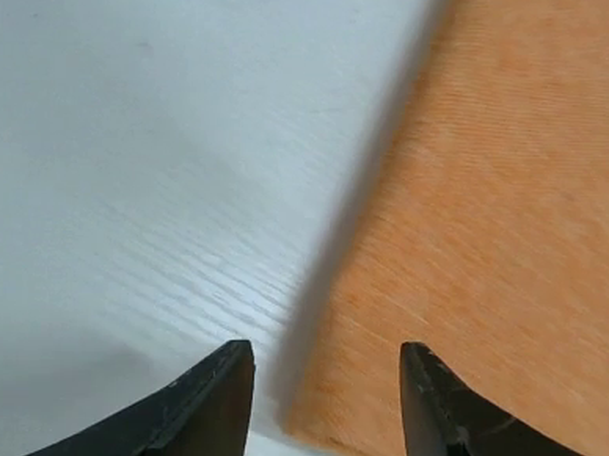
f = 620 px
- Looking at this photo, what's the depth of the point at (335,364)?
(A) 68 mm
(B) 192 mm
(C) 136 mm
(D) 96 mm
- B
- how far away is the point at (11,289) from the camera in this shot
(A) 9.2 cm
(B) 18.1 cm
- B
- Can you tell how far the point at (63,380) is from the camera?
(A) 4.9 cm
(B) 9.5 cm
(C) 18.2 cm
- C
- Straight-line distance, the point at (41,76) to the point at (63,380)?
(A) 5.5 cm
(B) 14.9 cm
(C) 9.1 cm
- C
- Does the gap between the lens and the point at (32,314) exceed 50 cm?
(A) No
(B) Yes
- A
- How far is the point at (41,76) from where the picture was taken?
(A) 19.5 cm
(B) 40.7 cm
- A
